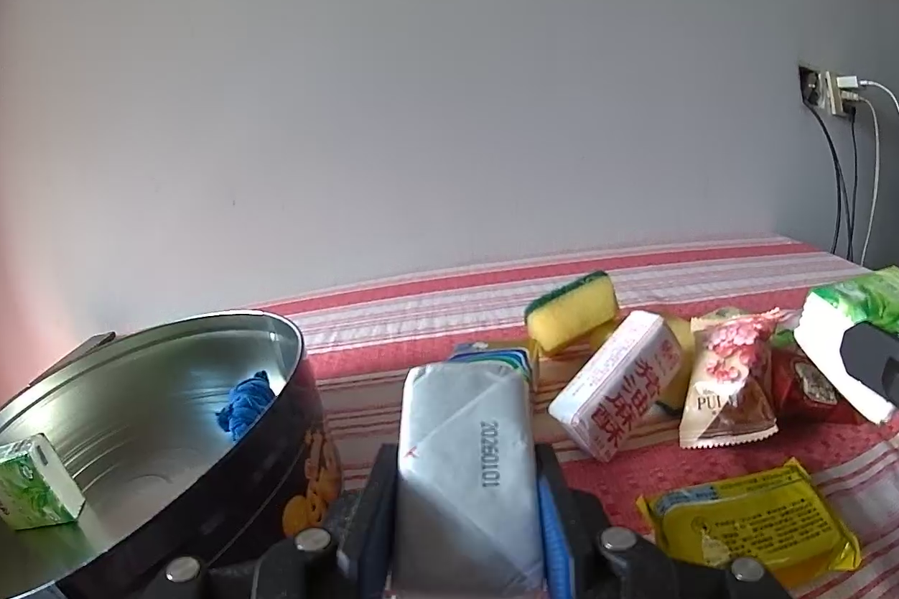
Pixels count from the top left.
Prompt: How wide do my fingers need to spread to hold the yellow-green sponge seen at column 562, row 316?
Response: Looks like 3.0 centimeters.

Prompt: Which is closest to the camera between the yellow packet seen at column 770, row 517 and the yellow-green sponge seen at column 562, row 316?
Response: Should be the yellow packet.

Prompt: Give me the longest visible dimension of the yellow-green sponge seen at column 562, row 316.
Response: 5.5 centimeters.

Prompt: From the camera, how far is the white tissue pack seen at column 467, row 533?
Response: 9.3 centimeters, roughly.

